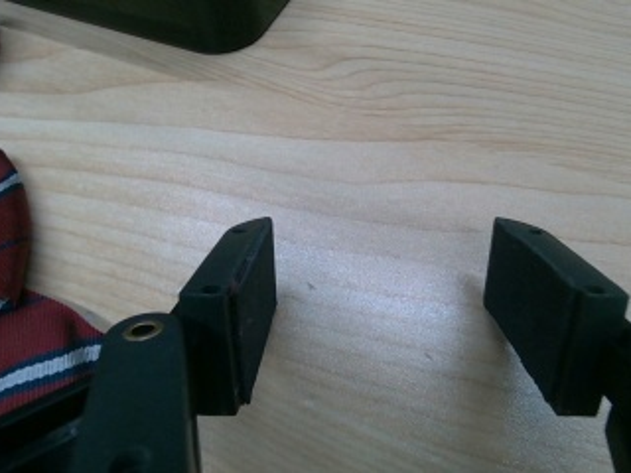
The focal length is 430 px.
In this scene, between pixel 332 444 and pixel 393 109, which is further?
pixel 393 109

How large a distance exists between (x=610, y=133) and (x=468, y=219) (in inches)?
2.36

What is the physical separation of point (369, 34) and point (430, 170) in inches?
2.58

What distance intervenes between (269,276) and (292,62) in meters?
0.10

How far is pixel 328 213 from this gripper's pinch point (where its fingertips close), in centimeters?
2.1

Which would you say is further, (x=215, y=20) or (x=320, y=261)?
(x=215, y=20)

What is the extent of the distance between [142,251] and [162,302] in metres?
0.02

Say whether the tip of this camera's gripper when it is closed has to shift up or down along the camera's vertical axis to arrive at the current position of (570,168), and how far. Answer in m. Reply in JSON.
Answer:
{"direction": "up", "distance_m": 0.027}

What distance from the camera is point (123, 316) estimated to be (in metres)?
0.11

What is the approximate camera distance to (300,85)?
147mm

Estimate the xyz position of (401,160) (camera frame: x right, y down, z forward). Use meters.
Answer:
(0.026, -0.023, 0.129)

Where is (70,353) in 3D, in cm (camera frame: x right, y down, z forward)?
(-5.4, 2.6, 9.7)

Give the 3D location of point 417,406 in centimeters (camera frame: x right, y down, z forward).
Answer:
(2.3, 3.8, 9.5)

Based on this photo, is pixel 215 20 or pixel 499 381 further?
pixel 215 20

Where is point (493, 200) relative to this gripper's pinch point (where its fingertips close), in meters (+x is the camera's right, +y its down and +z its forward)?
(0.034, -0.017, 0.009)

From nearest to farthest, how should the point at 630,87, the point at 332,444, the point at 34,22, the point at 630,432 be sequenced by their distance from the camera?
1. the point at 630,432
2. the point at 332,444
3. the point at 630,87
4. the point at 34,22

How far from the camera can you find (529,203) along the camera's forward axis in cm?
11.9

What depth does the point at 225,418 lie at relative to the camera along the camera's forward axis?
0.10 m

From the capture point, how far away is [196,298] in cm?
6.7

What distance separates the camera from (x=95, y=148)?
0.452 ft

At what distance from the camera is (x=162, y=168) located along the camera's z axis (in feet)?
0.43

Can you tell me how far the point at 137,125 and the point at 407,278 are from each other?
0.324 ft

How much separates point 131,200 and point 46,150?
36 millimetres

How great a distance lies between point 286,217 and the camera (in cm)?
12.1

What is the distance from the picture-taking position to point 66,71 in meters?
0.16

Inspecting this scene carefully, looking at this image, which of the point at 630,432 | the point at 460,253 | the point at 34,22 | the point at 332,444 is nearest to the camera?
the point at 630,432

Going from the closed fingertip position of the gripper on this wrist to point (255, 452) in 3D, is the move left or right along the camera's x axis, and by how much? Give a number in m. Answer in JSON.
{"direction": "left", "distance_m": 0.030}
